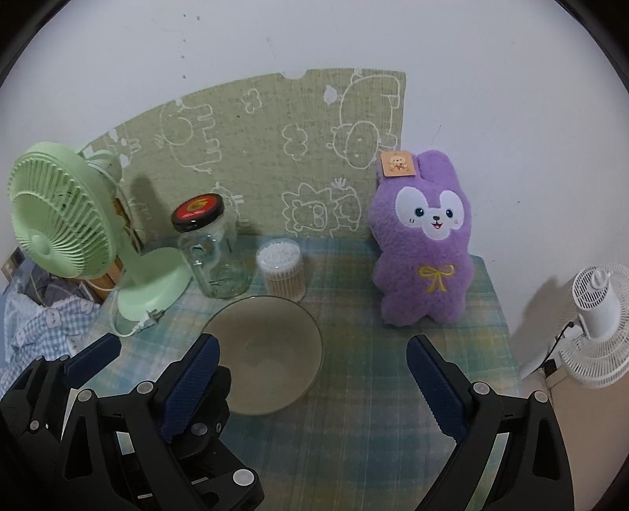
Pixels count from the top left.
the point at [313, 221] vs the point at [370, 155] closest:
point at [370, 155]
the point at [364, 221] depth (cm):
38
nearest pick (the point at [509, 236], the point at [254, 79]):
point at [254, 79]
the point at [308, 302] depth (from camera) (cm):
33
